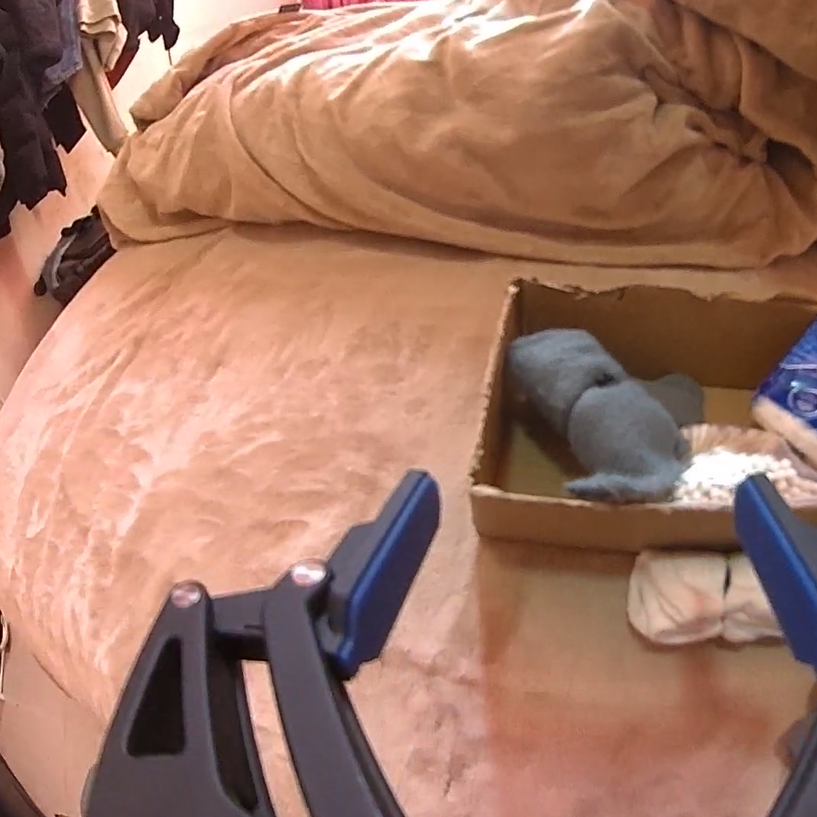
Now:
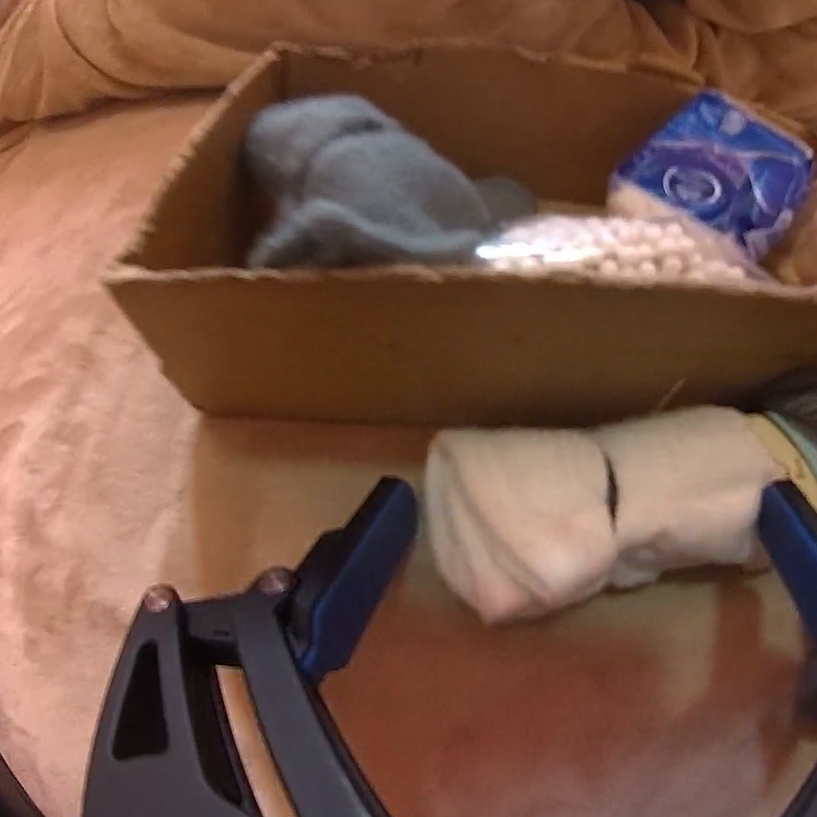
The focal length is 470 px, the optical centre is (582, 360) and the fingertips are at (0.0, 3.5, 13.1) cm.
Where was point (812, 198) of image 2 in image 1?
out of view
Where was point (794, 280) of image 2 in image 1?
out of view
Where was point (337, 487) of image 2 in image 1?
[577, 590]
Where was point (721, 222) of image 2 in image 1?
out of view
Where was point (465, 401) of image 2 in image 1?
[663, 543]
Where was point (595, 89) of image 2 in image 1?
[747, 315]
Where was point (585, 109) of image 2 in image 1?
[739, 328]
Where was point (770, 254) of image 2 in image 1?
out of view
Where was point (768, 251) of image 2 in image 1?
out of view
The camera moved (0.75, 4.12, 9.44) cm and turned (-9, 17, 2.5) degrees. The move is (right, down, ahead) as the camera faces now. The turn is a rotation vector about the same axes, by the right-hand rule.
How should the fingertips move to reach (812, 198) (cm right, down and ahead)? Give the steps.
In image 1: out of view, so can't triangulate
Depth by eye ≈ 16.8 cm
Right of the camera ≈ 9.4 cm
Down from the camera ≈ -6.7 cm
From the fingertips = (right, down, depth) - fingertips = (9.4, -6.7, 16.8) - (0.0, 3.5, 13.1) = (9.4, -10.2, 3.7) cm
If I closed now, would that point be between the fingertips? no
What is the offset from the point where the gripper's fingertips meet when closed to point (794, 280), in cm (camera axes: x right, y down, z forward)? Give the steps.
In image 1: out of view, so can't triangulate
Depth by eye ≈ 16.0 cm
Right of the camera ≈ 7.8 cm
Down from the camera ≈ -3.0 cm
From the fingertips = (right, down, depth) - fingertips = (7.8, -3.0, 16.0) - (0.0, 3.5, 13.1) = (7.8, -6.5, 2.9) cm
If I closed now, would that point be between the fingertips? no
